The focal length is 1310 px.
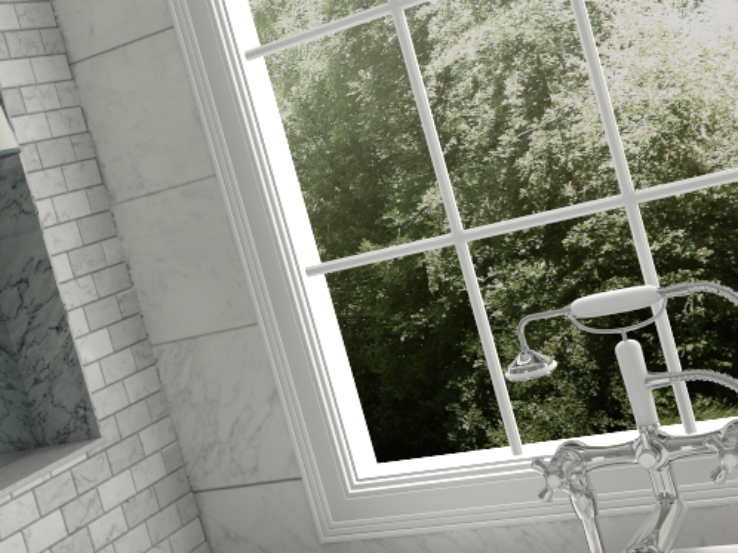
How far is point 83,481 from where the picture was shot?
2.95m

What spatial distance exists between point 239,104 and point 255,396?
70 centimetres

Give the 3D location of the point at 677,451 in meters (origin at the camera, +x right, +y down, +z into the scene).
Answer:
(0.58, 0.33, 2.56)

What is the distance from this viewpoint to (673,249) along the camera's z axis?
7857 mm

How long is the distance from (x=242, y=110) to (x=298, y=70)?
5.72 m

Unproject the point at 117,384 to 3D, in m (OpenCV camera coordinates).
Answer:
(-0.60, 0.26, 3.12)

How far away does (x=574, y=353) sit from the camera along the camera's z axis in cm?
825

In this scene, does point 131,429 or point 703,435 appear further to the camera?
point 131,429

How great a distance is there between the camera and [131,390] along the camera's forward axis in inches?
124

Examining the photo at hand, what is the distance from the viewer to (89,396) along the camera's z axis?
3022 mm

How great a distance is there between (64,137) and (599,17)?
5.19 m

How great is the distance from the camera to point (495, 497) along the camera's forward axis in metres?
2.95

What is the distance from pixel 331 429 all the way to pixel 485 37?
535 centimetres

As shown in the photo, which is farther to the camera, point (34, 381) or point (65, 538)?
point (34, 381)

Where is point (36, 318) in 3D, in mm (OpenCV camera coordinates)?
(-783, 98, 3042)

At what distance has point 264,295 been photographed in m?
3.09

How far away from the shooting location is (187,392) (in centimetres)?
325

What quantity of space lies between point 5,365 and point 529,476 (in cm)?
124

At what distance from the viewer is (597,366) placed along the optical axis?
821cm

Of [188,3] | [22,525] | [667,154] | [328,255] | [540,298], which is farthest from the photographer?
[328,255]

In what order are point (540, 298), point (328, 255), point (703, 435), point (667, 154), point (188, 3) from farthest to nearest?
point (328, 255)
point (540, 298)
point (667, 154)
point (188, 3)
point (703, 435)

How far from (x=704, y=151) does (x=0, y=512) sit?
5.76 metres

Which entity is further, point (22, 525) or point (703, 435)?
point (22, 525)
